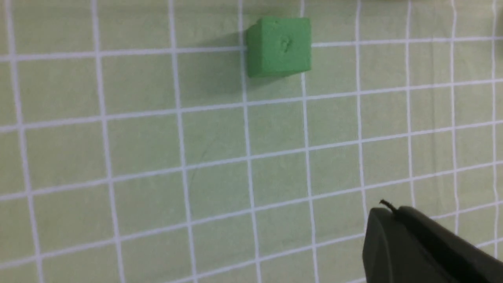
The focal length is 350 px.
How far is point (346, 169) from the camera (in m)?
0.30
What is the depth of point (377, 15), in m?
0.29
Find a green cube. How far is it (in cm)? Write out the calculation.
Position in the image: (278, 36)
Opposite edges: (247, 46), (310, 46)
Apparent size = 310 - 247 = 63 px
Real size: about 4.5 cm
Distance = focal length * real size / apparent size = 350 * 4.5 / 63 = 25.0 cm
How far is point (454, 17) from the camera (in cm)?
31.6
